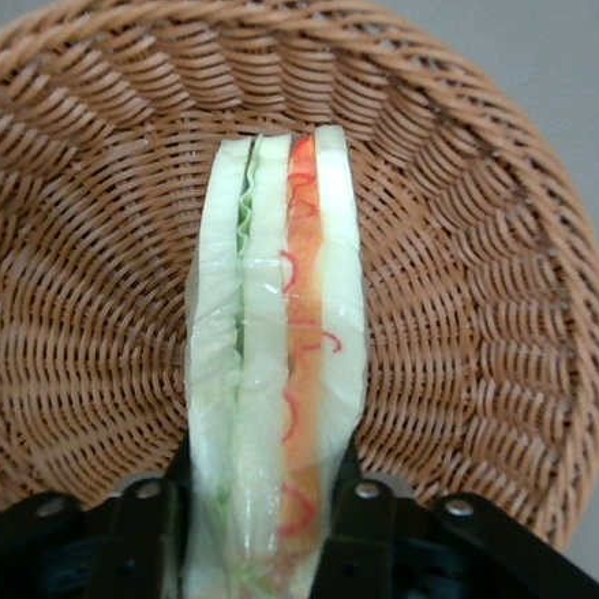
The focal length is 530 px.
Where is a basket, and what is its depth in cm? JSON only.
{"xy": [37, 285], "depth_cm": 23.1}
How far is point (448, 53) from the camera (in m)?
0.176
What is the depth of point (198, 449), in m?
0.133
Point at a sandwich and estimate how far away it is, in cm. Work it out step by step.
Location: (279, 354)
Endpoints: (186, 362), (366, 362)
Apparent span = 366 - 186 = 180 px
Physical span ≈ 4.8 cm
Distance from the camera = focal length · physical span / apparent span = 530 · 4.8 / 180 = 14.1 cm
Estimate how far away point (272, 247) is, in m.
0.152
